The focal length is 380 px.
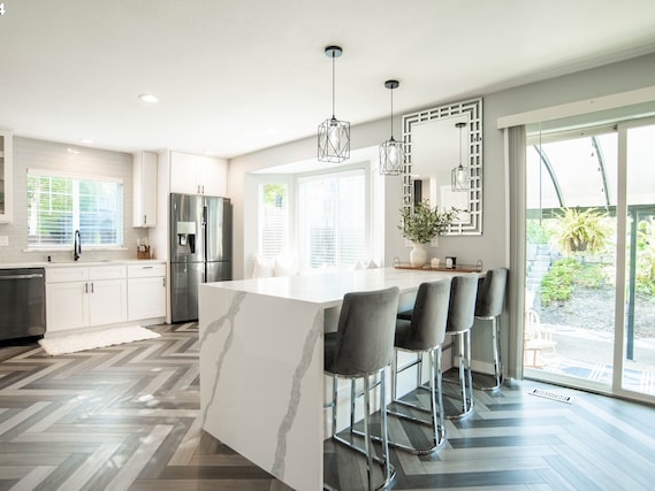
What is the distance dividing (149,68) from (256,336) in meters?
2.27

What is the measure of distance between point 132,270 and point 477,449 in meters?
4.75

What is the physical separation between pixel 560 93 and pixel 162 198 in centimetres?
499

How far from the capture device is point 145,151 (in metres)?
5.56

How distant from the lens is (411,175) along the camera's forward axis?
396 cm

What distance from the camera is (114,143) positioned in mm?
5122

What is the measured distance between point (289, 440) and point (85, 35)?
2756 millimetres

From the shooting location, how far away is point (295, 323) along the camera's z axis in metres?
1.85

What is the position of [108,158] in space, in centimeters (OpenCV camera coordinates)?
(-326, -130, 557)

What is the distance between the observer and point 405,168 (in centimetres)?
401

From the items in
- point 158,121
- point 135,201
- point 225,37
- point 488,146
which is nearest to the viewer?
point 225,37

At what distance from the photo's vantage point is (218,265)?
587cm

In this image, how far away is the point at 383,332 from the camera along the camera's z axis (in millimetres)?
1896

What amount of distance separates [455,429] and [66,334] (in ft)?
15.5

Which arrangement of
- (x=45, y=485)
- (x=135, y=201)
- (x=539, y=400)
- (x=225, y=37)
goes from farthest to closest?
(x=135, y=201) > (x=539, y=400) > (x=225, y=37) > (x=45, y=485)

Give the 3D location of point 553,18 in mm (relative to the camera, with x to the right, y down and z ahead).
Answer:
(1354, -1362, 2292)

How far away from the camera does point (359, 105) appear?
147 inches

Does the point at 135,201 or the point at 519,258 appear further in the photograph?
the point at 135,201

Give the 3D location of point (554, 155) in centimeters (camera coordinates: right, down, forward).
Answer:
(196, -78, 331)

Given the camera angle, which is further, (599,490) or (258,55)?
(258,55)

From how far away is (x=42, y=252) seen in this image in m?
4.97

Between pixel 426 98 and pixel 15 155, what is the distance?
201 inches

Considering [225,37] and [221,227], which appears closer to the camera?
[225,37]
